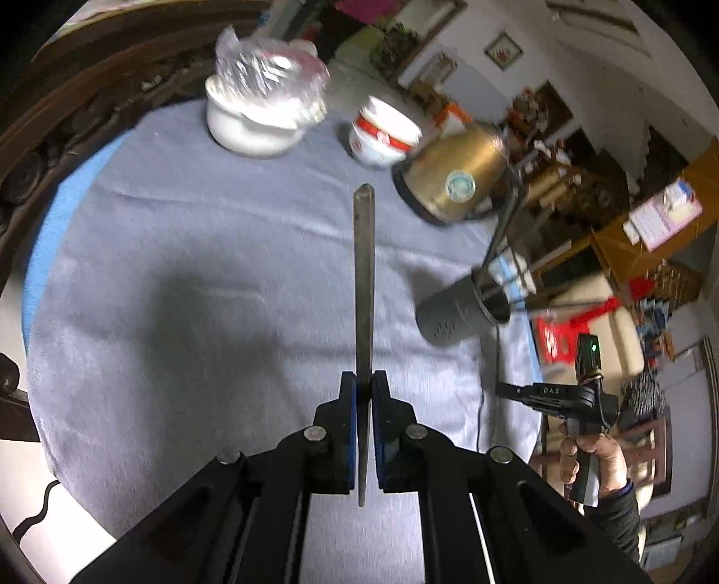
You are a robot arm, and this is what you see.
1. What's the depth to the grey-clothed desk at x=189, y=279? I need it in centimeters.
22.2
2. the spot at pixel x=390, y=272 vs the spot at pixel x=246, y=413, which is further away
spot at pixel x=390, y=272
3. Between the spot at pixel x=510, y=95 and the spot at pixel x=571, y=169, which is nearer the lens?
spot at pixel x=571, y=169
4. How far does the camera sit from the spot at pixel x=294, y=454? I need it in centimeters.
6.4
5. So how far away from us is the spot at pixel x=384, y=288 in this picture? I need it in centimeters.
34.9
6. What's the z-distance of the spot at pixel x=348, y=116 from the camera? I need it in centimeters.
53.5
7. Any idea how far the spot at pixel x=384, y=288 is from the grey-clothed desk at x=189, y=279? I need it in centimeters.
22.9
